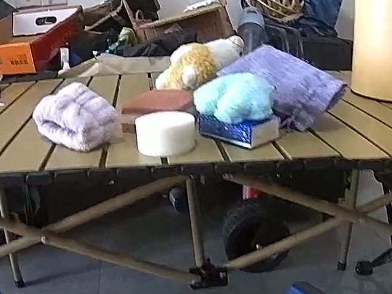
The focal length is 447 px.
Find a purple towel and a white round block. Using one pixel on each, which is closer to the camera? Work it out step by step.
Purple towel: at (291, 82), depth ≈ 51.2 cm
White round block: at (165, 132), depth ≈ 44.0 cm
Depths: 44.0 < 51.2
Closer: white round block
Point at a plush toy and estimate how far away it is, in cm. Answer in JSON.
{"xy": [199, 58], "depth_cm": 56.0}
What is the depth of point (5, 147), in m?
0.510
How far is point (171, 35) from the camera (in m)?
0.974
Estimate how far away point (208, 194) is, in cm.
152.0
